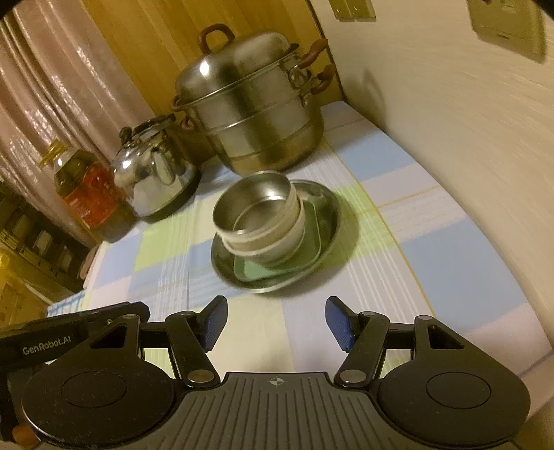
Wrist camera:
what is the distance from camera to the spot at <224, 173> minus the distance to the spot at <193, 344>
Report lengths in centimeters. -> 57.1 cm
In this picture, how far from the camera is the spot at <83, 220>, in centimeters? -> 61.1 cm
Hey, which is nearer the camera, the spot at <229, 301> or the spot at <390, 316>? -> The spot at <390, 316>
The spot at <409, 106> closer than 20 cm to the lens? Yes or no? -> No
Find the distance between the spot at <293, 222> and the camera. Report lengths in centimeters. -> 32.6 cm
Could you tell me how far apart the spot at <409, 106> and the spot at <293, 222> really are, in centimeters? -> 29.0 cm
